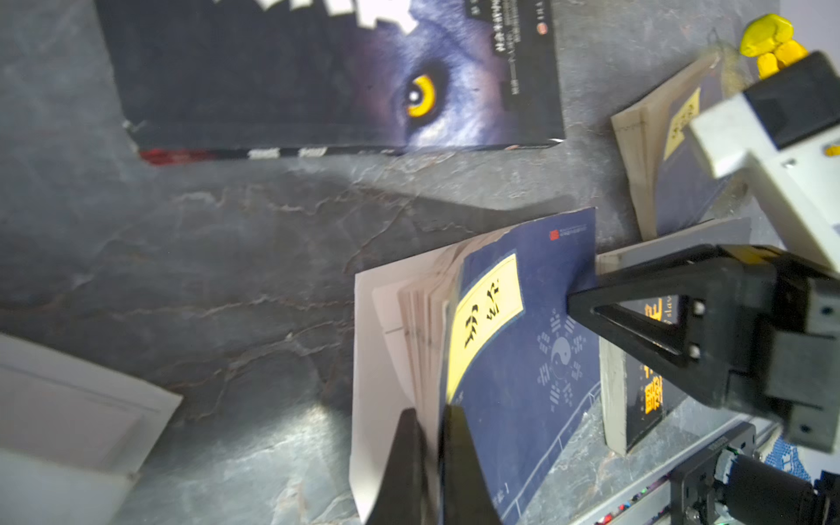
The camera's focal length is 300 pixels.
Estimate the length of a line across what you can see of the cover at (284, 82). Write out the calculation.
Real size ≈ 20.9 cm
Opposite edges: (116, 82), (558, 82)
Apparent size = 558 - 116 = 442 px
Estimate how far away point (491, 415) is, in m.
0.14
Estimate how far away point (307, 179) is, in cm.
13.1
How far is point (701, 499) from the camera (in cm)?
30.2
